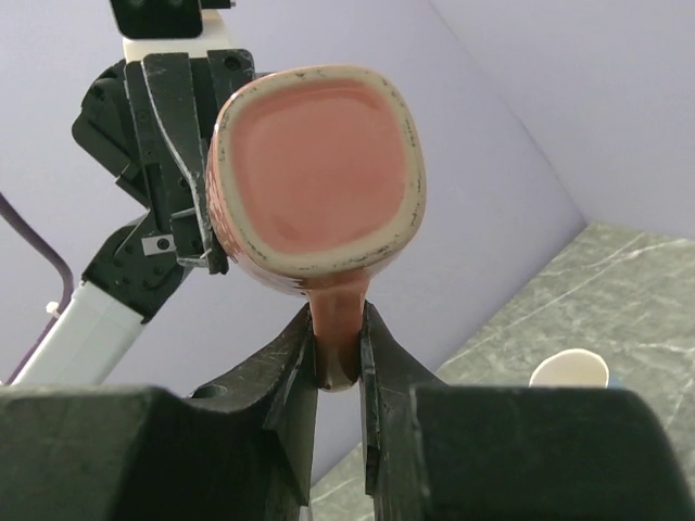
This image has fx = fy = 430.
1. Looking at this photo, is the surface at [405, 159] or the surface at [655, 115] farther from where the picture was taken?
surface at [655, 115]
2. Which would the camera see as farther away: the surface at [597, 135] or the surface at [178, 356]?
surface at [178, 356]
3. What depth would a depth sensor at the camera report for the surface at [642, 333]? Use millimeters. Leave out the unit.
526
